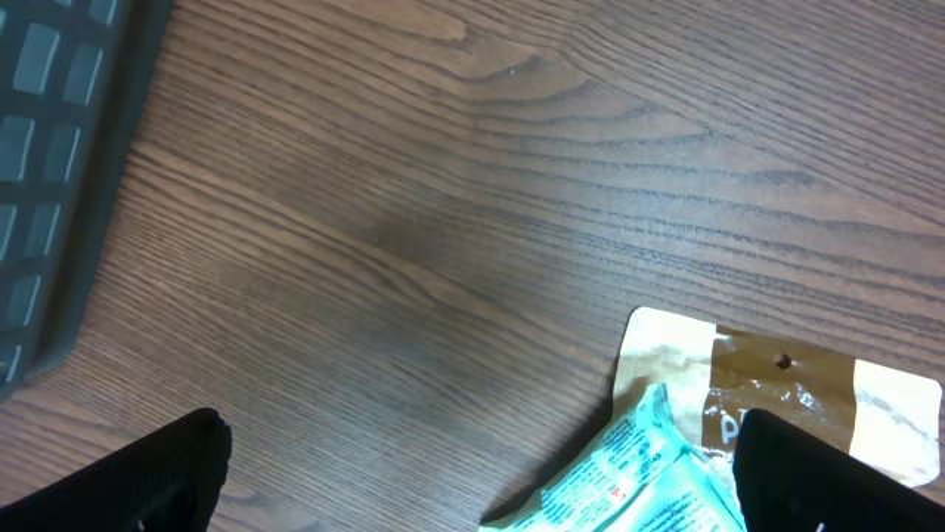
- By how much should the gripper move forward to bring its tips level with the beige packet seen at (861, 404)? [millimetres] Format: JSON
- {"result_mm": 113}
- By how much should the gripper move forward to bring its tips level with the teal packet seen at (638, 485)? [millimetres] Format: JSON
- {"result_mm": 85}
- Move the end effector until it points at the teal packet seen at (638, 485) — how far in each direction, sideways and vertical? [millimetres] Format: JSON Positive means right and up.
- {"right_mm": 78, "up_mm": -117}
